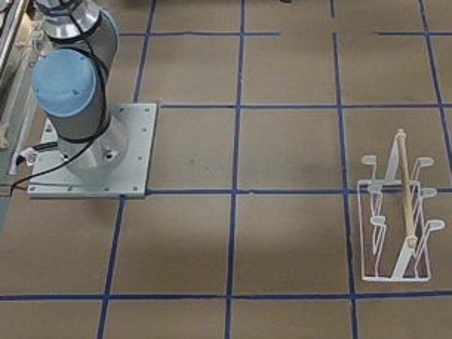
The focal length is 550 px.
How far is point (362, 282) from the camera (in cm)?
107.4
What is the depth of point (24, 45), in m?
2.486
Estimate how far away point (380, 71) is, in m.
1.350
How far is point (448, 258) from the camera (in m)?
1.098
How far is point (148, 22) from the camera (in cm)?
144.2
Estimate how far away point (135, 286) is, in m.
1.074
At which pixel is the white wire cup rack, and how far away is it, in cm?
(393, 228), 112.6 cm
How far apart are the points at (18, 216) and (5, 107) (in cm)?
141.5
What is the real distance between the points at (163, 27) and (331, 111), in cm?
51.4
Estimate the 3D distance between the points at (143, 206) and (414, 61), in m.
0.749
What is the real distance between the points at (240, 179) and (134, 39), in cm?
52.3
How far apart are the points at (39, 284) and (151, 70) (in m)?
0.589
